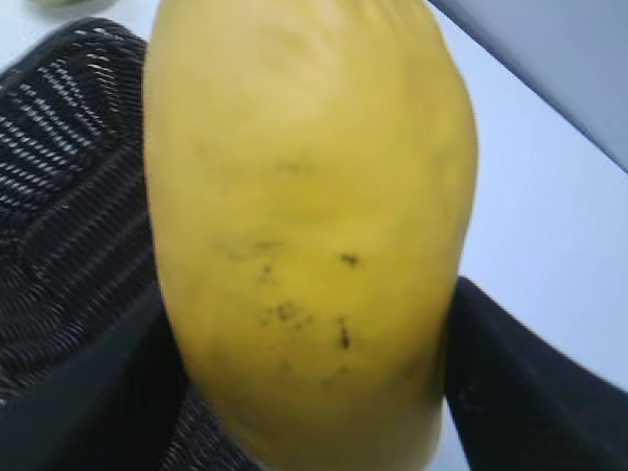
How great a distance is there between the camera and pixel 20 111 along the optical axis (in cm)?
30.5

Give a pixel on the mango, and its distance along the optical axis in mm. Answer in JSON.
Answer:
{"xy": [304, 224], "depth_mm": 78}

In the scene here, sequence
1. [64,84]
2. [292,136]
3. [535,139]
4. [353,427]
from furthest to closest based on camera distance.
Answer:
1. [535,139]
2. [64,84]
3. [353,427]
4. [292,136]

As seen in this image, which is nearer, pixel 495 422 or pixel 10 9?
pixel 495 422

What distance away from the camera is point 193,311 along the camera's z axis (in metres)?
0.089

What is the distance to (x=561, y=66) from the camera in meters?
0.390

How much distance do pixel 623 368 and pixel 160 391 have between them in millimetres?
348

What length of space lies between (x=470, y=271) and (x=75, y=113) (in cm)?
28.6

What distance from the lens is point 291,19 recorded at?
0.238 ft

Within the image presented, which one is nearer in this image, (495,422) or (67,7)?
(495,422)

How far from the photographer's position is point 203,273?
0.084m

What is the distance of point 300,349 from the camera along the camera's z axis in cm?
8.5

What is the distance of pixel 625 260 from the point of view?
0.362 meters

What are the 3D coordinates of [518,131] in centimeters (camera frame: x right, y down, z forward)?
(15.4, -7.9, 38.2)

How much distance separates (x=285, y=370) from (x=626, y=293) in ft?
1.146

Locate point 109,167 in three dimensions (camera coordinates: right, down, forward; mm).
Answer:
(-146, -49, 367)

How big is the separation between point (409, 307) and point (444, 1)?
0.406 metres

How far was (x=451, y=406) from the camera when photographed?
112 mm
